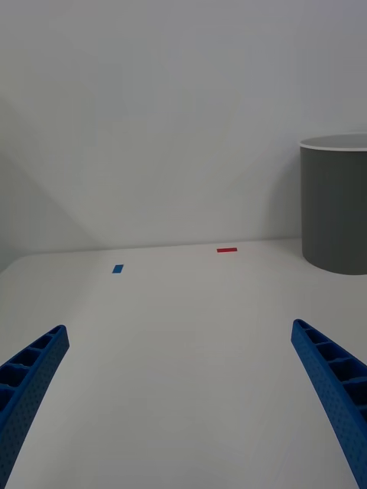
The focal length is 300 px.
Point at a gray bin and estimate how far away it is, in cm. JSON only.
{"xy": [332, 179], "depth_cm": 49.0}
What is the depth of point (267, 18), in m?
0.53
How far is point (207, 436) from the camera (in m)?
0.31
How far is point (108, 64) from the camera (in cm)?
57.5
